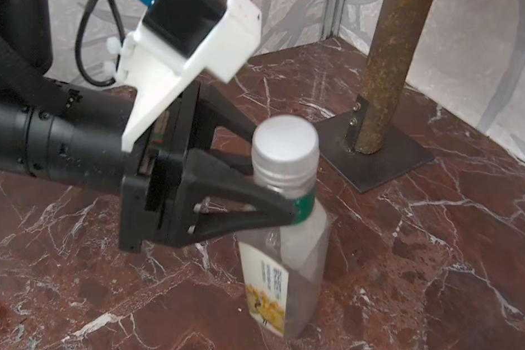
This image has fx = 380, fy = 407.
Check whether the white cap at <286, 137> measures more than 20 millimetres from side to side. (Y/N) Y
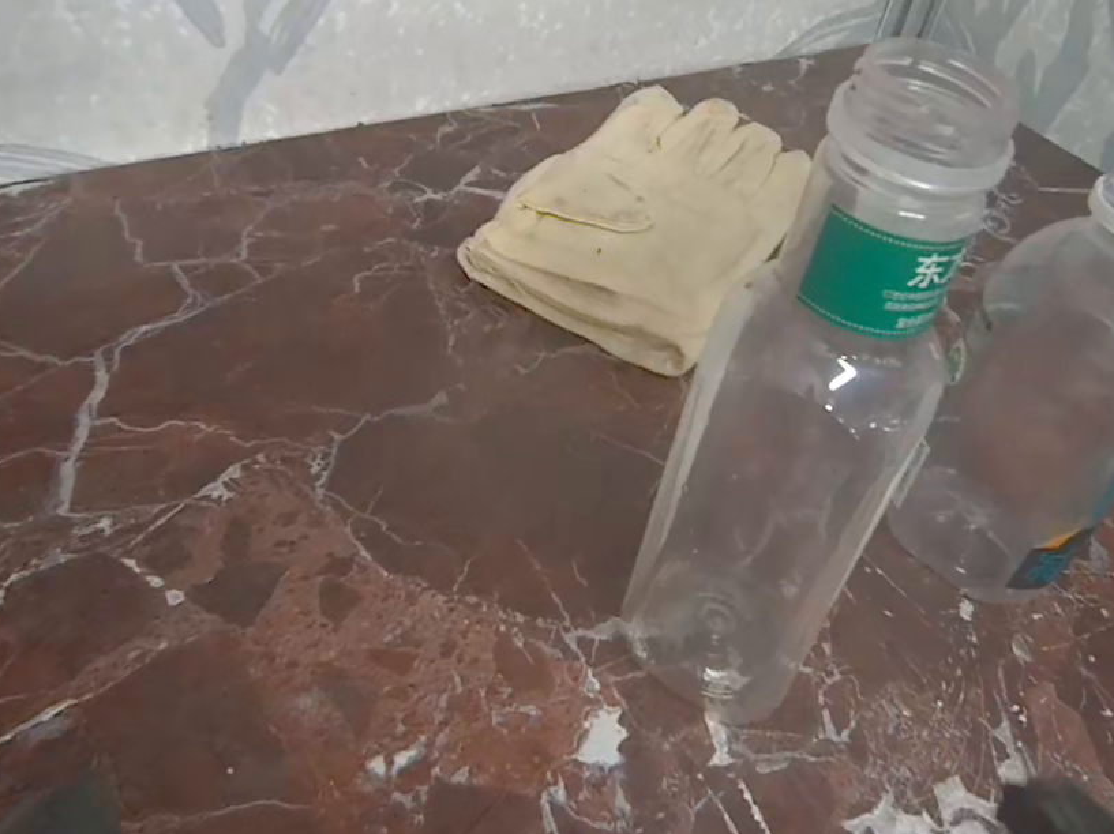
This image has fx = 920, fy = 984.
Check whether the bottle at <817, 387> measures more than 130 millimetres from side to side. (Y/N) N
